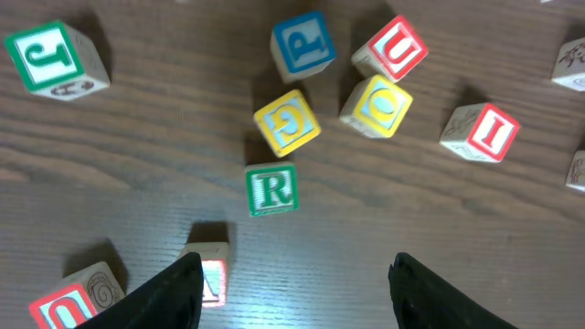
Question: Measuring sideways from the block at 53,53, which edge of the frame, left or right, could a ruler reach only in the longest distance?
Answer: right

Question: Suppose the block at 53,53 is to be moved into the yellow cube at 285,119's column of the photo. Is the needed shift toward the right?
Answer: yes

